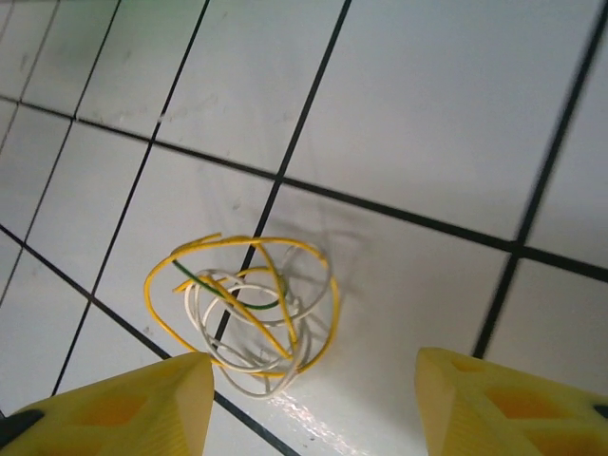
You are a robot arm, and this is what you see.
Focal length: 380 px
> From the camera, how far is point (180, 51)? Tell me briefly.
Roughly 22.8 centimetres from the viewpoint.
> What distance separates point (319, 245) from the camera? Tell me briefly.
Approximately 15.5 centimetres.
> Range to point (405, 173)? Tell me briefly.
Close to 14.3 centimetres.
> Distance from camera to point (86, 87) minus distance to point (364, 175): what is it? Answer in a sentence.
Point (86, 87) is 12.4 centimetres farther back.
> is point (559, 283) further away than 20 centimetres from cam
No
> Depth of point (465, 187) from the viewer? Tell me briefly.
About 13.1 centimetres from the camera.
